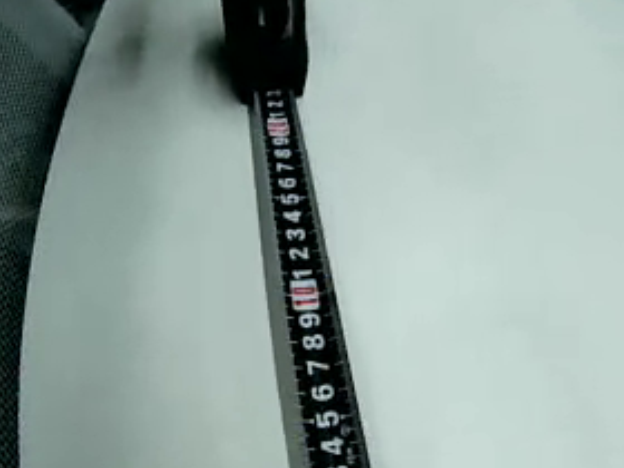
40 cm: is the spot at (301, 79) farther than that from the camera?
No
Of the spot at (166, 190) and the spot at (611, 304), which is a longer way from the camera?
spot at (166, 190)
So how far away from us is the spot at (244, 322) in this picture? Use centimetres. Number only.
18.8
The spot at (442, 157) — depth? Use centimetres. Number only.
23.3
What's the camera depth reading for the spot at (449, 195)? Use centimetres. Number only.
22.0
